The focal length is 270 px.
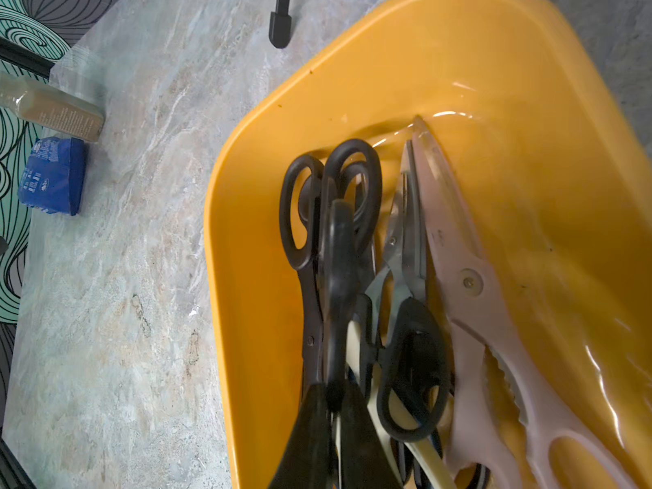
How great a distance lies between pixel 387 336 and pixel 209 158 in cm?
22.5

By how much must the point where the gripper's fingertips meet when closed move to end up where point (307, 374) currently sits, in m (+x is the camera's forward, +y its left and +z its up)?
(0.051, 0.011, -0.015)

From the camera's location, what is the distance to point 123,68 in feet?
1.204

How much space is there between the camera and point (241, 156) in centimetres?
14.9

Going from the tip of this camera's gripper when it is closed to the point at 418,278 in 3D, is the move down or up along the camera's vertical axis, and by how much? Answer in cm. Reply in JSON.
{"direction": "up", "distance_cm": 3.4}

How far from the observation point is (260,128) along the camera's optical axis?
141mm

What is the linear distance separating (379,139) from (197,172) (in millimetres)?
191

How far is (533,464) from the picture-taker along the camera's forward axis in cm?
10.1

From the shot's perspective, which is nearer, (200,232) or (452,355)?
(452,355)

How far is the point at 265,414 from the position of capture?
136mm

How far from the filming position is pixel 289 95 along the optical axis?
0.128m

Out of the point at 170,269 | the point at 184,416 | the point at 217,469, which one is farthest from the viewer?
the point at 170,269

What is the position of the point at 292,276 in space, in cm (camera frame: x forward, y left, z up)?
(17.6, 2.1, -1.9)

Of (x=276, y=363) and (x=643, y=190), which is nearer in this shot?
(x=643, y=190)

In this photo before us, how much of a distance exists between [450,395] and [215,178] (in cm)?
15.0

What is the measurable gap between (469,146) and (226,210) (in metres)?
0.130

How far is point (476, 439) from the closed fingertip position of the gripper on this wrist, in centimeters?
6.3

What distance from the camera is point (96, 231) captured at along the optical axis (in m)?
0.379

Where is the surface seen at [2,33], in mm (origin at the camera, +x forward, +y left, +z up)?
(524, 618, 375)

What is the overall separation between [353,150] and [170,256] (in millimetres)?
232

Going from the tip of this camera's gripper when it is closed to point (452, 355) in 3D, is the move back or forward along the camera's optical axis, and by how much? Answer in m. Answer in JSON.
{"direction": "forward", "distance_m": 0.025}

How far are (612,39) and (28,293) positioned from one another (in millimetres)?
809

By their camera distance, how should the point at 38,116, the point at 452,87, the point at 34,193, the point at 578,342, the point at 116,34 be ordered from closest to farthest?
the point at 578,342, the point at 452,87, the point at 38,116, the point at 116,34, the point at 34,193

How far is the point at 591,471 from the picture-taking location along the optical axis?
0.097 meters

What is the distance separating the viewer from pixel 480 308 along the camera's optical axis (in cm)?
11.6

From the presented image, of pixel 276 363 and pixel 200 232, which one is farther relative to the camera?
pixel 200 232

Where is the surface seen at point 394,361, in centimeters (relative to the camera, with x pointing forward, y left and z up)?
(11.8, -2.9, -4.7)
